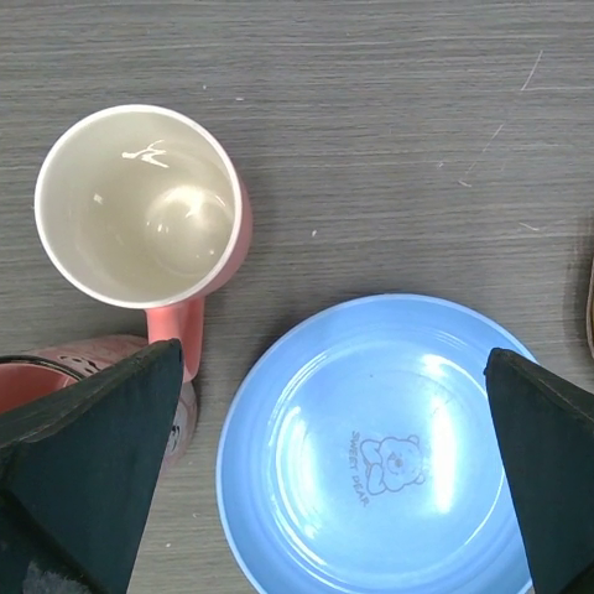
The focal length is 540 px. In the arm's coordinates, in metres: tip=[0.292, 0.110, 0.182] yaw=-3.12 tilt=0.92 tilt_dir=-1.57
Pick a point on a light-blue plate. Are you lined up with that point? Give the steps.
Light-blue plate: at (365, 501)
Where the gripper would land if it went straight down: (328, 338)
Gap right in the picture ~ 0.023 m
Gap up in the picture ~ -0.098 m
Picture right, in the arm's axes = (cos(yaw), sin(yaw)) = (cos(-3.12), sin(-3.12)) = (-1.000, -0.022)
Picture up, in the arm's axes = (-sin(yaw), cos(yaw)) = (0.022, -1.000)
Move = gap right * picture right + gap up * picture up = 0.023 * (-1.000, -0.022) + (-0.098) * (0.022, -1.000) = (-0.025, 0.097) m
Target = tip + move = (0.292, 0.110) + (-0.025, 0.097) = (0.267, 0.207) m
Length of the move = sqrt((-0.025)**2 + 0.097**2) = 0.100 m
Lined up (within 0.02 m)? 0.100 >= 0.02, so no
